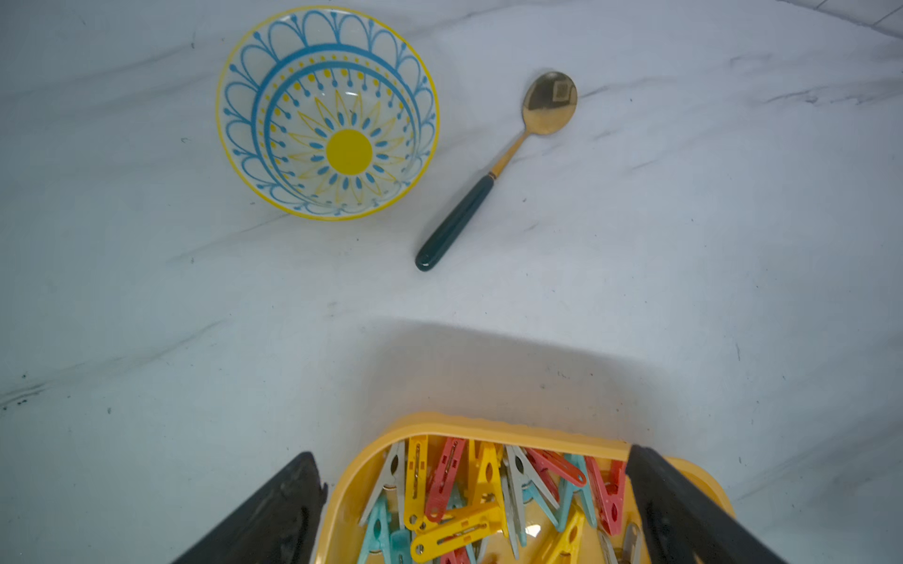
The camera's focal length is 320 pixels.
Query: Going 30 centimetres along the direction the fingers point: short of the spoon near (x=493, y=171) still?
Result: no
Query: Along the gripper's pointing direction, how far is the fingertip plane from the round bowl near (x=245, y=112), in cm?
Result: 14.5 centimetres
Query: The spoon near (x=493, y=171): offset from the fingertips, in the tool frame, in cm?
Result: right 2.3 centimetres, up 5.0 centimetres, forward 19.1 centimetres
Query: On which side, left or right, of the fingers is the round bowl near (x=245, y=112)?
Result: left
